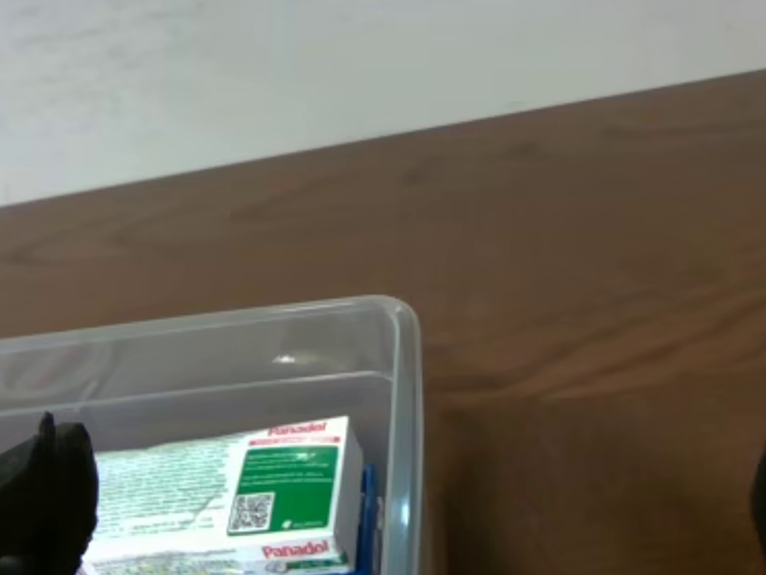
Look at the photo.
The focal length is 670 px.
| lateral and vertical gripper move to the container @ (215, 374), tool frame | 8.3 cm left, 8.8 cm down. |
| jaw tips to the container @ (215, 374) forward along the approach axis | 14.7 cm. |
